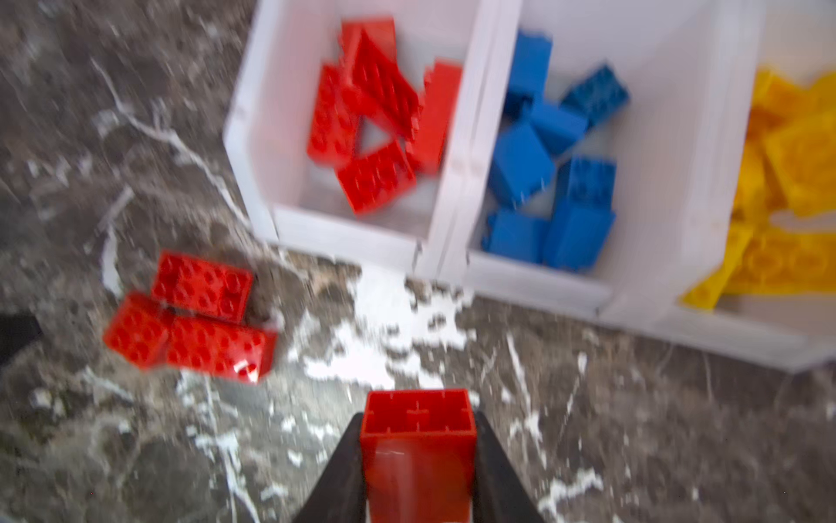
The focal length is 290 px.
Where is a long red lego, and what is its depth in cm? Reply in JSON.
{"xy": [419, 426], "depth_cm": 8.1}
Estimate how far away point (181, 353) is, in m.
0.20
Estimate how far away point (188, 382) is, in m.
0.22
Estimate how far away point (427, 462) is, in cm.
7.8
